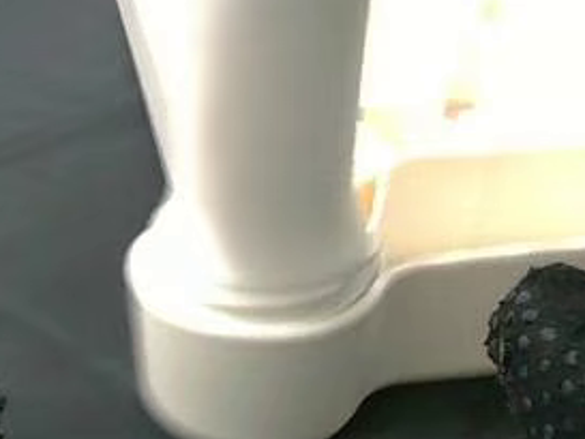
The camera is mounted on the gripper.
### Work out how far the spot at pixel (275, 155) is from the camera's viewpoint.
about 16.5 centimeters

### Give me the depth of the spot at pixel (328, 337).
about 17.1 centimeters

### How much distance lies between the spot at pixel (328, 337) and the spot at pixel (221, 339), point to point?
about 2.1 centimeters

